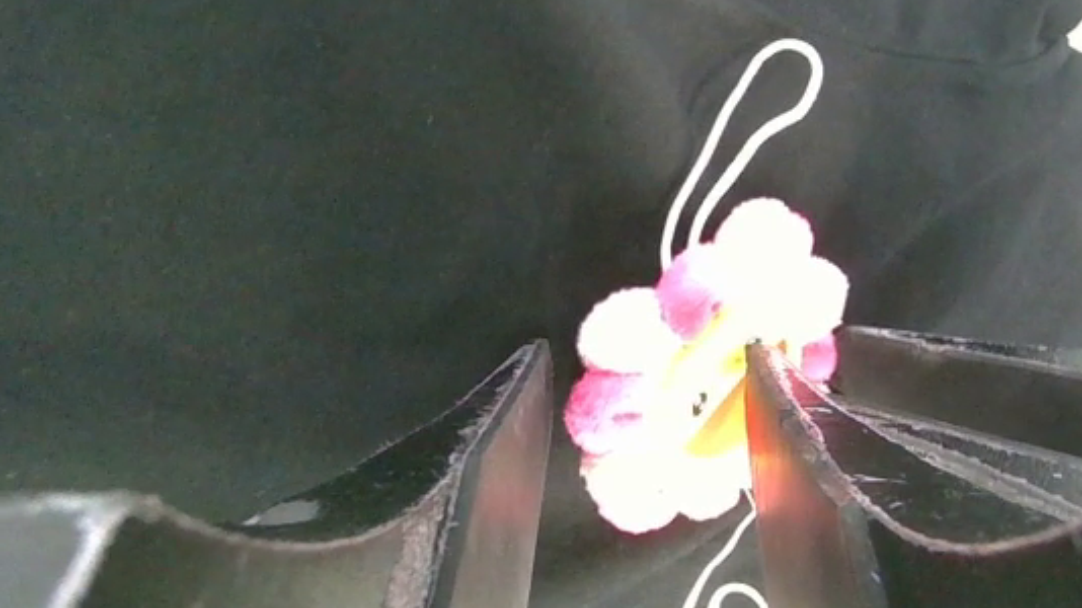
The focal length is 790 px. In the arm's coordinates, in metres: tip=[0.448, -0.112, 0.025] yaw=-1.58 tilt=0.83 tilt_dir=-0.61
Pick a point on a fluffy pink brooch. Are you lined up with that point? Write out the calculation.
Fluffy pink brooch: pixel (657, 404)
Where the gripper would land if it went straight down: (643, 363)
Offset right in the image ≈ -0.002 m
Offset up in the image ≈ -0.005 m
Image right, in the arm's axes = (cos(yaw), sin(yaw)) = (cos(-1.58), sin(-1.58)) = (-0.009, -1.000)
Image up, in the arm's axes = (-sin(yaw), cos(yaw)) = (1.000, -0.009)
Move = offset right × image right + offset up × image up = -0.002 × (-0.009, -1.000) + (-0.005) × (1.000, -0.009) = (-0.005, 0.002) m
New position = tip + move = (0.448, -0.112) + (-0.005, 0.002) = (0.443, -0.110) m
Distance to move = √((-0.005)² + 0.002²) = 0.005 m
Lined up (within 0.02 m)? 0.005 < 0.02, so yes
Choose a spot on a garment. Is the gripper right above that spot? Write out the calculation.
Garment: pixel (369, 59)
Where the gripper would land if it went straight down: (643, 363)
Offset right in the image ≈ -0.047 m
Offset up in the image ≈ 0.055 m
Image right, in the arm's axes = (cos(yaw), sin(yaw)) = (cos(-1.58), sin(-1.58)) = (-0.009, -1.000)
Image up, in the arm's axes = (-sin(yaw), cos(yaw)) = (1.000, -0.009)
Move = offset right × image right + offset up × image up = -0.047 × (-0.009, -1.000) + 0.055 × (1.000, -0.009) = (0.055, 0.047) m
New position = tip + move = (0.448, -0.112) + (0.055, 0.047) = (0.503, -0.065) m
Distance to move = √(0.055² + 0.047²) = 0.072 m
Lined up (within 0.02 m)? 0.072 ≥ 0.02, so no
